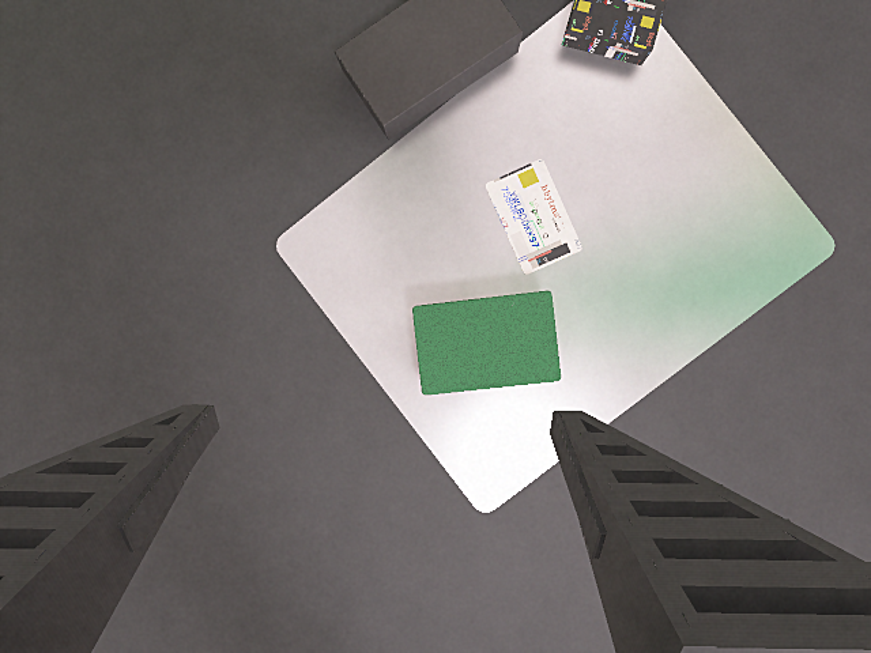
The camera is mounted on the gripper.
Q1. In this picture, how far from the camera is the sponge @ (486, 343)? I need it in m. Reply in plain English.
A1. The distance from the camera to the sponge @ (486, 343) is 0.335 m.

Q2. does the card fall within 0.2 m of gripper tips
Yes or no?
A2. no

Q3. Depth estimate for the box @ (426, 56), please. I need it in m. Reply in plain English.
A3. From where the picture was taken, the box @ (426, 56) is about 0.344 m away.

